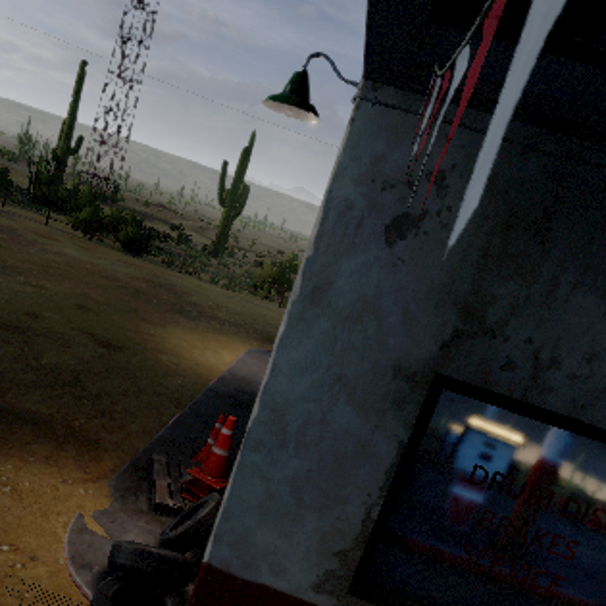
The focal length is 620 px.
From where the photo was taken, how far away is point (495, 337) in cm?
380

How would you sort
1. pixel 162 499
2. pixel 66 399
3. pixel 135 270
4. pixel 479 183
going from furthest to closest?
pixel 135 270 → pixel 66 399 → pixel 162 499 → pixel 479 183

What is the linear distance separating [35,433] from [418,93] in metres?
5.41

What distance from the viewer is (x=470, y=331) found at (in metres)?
3.80

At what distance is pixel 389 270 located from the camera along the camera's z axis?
12.5ft

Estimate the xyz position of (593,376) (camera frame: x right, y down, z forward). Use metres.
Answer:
(1.66, 0.44, 3.77)

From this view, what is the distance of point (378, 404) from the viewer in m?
3.88

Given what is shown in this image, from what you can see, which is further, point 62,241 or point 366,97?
point 62,241

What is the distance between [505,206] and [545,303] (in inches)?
23.6

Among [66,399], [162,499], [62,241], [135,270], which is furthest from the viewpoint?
[62,241]

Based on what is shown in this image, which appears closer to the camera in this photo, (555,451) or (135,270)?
(555,451)

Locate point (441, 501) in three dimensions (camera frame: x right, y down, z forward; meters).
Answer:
(0.87, 1.27, 3.95)

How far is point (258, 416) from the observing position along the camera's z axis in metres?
3.94

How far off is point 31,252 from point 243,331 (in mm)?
7411

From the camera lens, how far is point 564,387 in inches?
149

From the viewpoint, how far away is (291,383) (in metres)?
3.91

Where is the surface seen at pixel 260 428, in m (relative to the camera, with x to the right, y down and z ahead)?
(-0.28, 0.82, 3.94)

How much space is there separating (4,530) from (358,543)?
9.94 ft

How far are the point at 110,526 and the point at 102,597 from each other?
136cm

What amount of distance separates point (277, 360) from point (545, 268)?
1630 mm

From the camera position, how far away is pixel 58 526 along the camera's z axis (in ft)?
16.8

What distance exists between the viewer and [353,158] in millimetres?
3771

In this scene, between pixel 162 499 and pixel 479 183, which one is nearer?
pixel 479 183
